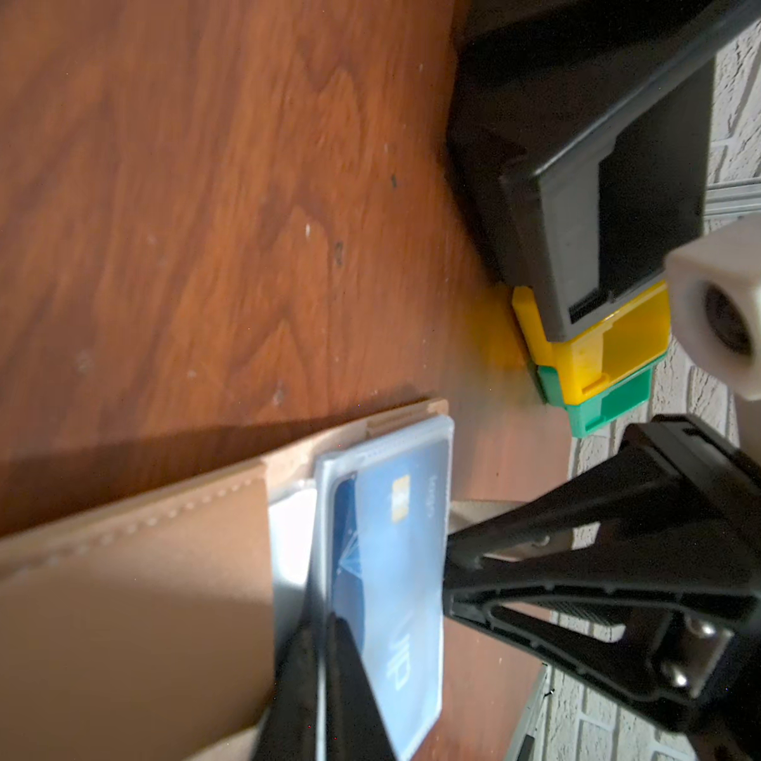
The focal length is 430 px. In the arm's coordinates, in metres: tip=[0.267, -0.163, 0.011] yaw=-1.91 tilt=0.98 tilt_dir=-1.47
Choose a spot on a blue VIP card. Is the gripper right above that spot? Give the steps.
Blue VIP card: at (382, 500)
Spot straight below the gripper: (297, 632)
Gap right in the picture ~ 0.032 m
Gap up in the picture ~ 0.020 m
Picture right, in the arm's axes = (cos(yaw), sin(yaw)) = (cos(-1.91), sin(-1.91)) = (-0.333, -0.943)
Picture up, in the arm's axes = (-sin(yaw), cos(yaw)) = (0.943, -0.333)
Move = gap right * picture right + gap up * picture up = 0.032 * (-0.333, -0.943) + 0.020 * (0.943, -0.333) = (0.008, -0.037) m
Goal = tip + move = (0.267, -0.163) + (0.008, -0.037) = (0.275, -0.200) m
Distance to move = sqrt(0.008**2 + (-0.037)**2) = 0.038 m
Lined up (within 0.02 m)? 0.038 >= 0.02, so no
